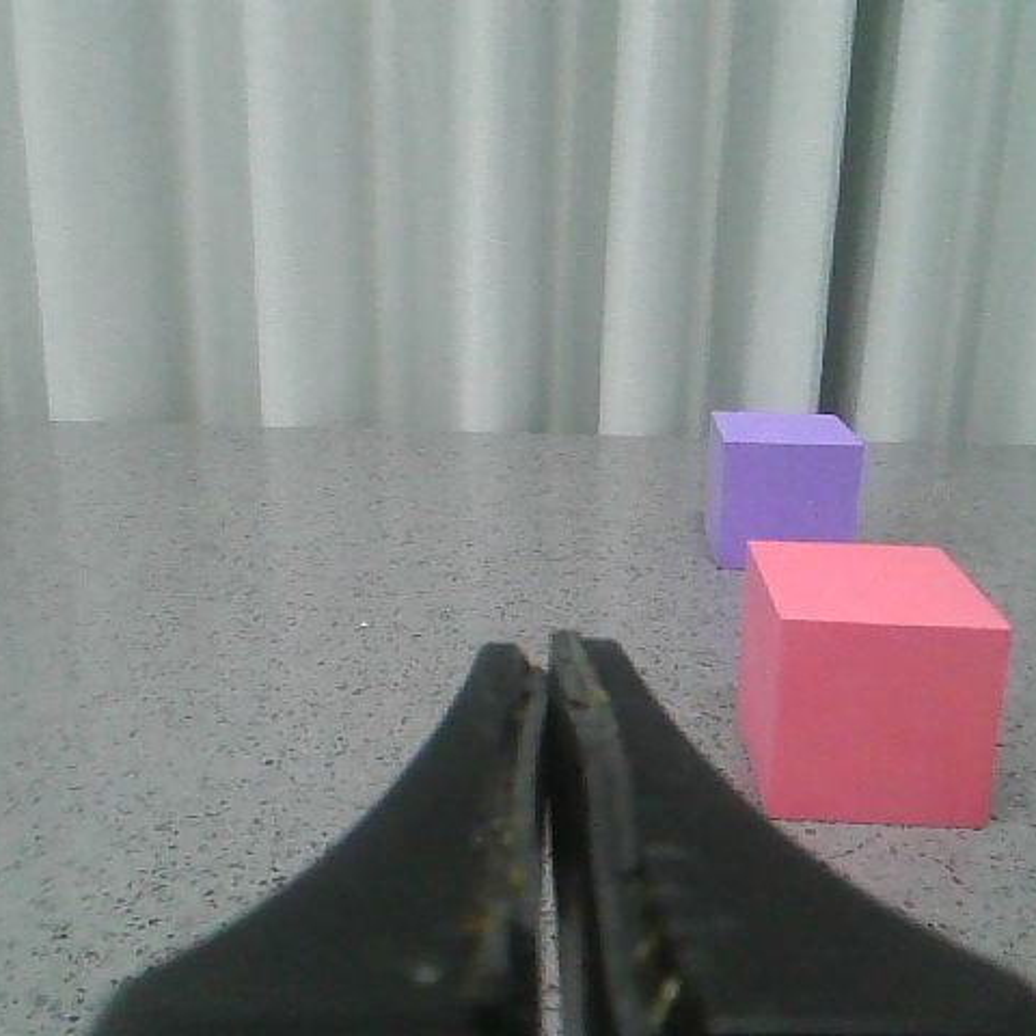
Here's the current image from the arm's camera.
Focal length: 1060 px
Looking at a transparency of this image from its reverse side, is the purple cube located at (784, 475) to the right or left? left
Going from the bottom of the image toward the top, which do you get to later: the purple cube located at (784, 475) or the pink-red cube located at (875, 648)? the purple cube
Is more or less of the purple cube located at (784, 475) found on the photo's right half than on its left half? more
